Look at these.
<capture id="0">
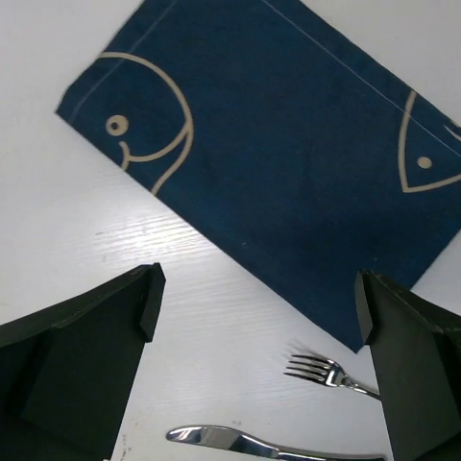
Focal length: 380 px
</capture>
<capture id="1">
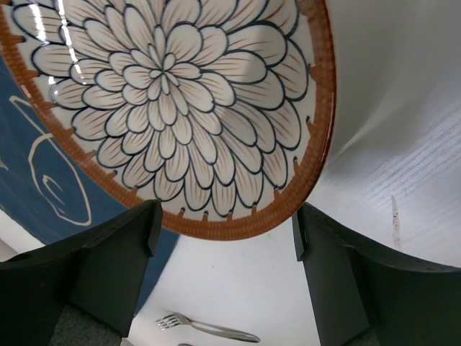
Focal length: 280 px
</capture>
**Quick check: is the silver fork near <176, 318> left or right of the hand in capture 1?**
left

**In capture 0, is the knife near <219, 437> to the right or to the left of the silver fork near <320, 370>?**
left

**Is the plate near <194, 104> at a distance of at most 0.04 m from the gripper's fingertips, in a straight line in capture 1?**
no

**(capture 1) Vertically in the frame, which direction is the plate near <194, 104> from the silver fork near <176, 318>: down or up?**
up

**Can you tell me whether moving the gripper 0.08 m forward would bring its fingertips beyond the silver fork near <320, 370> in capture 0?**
yes

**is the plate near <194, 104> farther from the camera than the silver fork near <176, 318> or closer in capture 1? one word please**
closer

